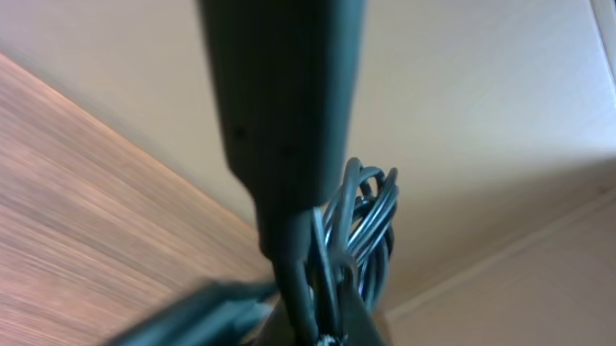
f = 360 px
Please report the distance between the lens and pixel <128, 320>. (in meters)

0.445 m.

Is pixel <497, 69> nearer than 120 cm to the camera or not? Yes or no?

Yes.

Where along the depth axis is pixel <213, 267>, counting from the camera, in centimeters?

61.4 cm.

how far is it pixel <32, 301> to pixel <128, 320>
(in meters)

0.104 m.

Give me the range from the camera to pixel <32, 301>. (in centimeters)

38.1 cm.

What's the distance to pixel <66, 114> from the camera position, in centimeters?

56.5 cm.

